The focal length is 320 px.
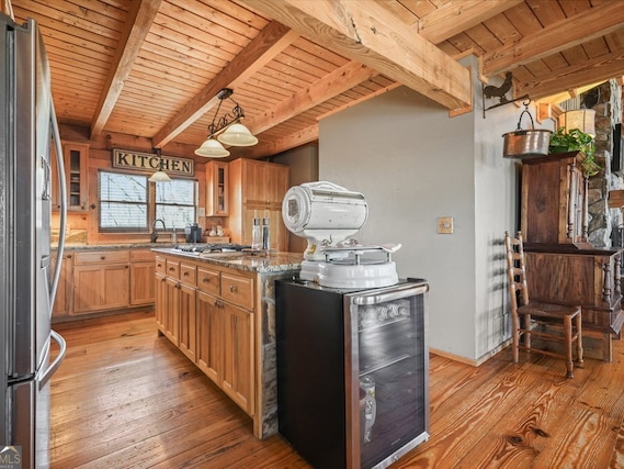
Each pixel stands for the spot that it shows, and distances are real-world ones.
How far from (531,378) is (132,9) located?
3772 mm

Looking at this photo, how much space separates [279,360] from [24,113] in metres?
1.45

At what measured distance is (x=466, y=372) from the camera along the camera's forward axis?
2.49 meters

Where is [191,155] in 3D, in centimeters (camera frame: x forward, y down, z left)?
(549, -136, 208)

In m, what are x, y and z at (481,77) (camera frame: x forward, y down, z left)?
(2.74, -1.31, -1.41)

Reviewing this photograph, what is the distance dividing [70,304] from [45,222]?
339 cm

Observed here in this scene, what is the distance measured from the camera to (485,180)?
2.73m

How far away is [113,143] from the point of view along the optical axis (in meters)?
4.74

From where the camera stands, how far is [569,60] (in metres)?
2.92

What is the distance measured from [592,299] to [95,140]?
6.08 m

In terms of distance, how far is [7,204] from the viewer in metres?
0.87

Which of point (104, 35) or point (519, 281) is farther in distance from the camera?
point (519, 281)

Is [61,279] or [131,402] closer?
[131,402]

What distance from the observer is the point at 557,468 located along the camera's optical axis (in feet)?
4.87

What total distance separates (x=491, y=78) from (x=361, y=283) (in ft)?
8.65

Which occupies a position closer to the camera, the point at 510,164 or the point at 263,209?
the point at 510,164

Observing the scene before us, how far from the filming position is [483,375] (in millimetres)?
2452

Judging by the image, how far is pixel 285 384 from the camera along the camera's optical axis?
166 cm

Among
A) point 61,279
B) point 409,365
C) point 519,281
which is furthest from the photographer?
point 61,279

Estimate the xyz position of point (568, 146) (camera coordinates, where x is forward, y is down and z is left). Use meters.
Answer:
(3.03, -0.80, -2.34)

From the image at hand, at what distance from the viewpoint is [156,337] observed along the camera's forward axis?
3283 mm

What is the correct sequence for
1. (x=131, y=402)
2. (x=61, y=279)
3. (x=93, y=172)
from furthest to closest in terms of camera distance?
(x=93, y=172) > (x=61, y=279) > (x=131, y=402)

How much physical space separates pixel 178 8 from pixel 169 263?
1.94 metres
